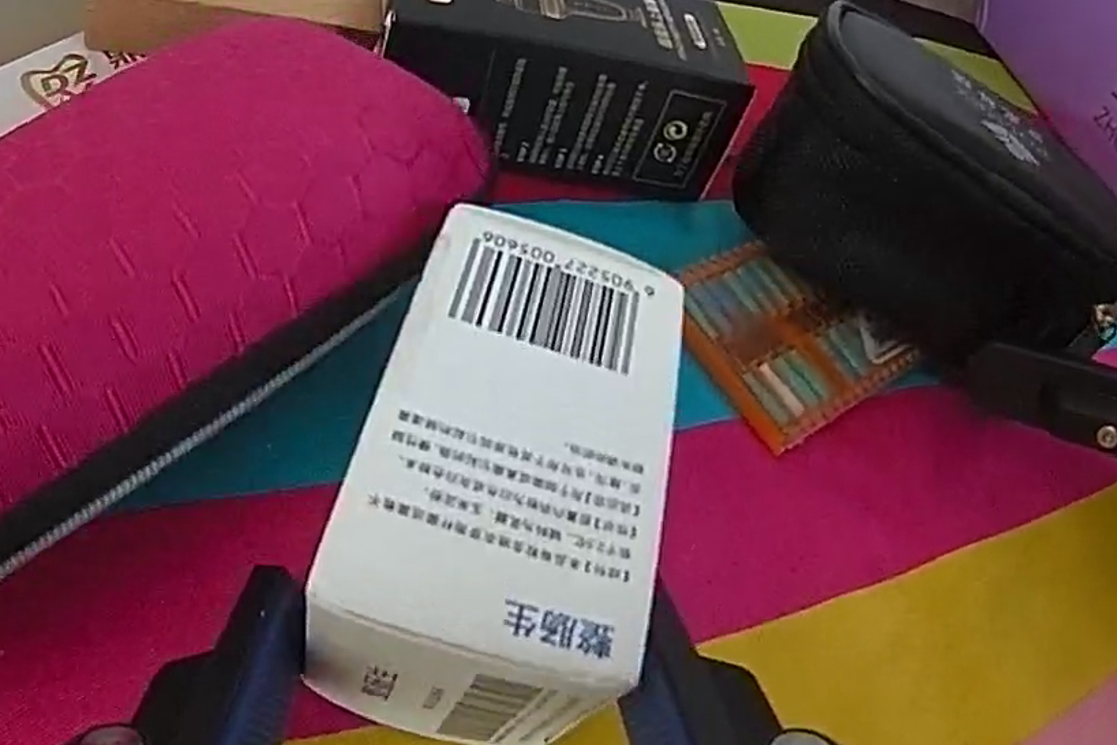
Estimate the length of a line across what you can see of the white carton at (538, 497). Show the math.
Real size ≈ 3.9 cm
Edges: (359, 442), (659, 535)
Size in the image = √((659 - 359)² + (535 - 442)²) = 314 px
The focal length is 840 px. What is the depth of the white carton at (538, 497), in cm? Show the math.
Depth = focal length × real size / size in the image = 840 × 3.9 / 314 = 10.4 cm
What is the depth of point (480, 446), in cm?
10.4
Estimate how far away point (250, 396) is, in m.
0.12
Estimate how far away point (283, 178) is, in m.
0.12
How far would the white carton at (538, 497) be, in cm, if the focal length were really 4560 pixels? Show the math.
Depth = focal length × real size / size in the image = 4560 × 3.9 / 314 = 56.6 cm
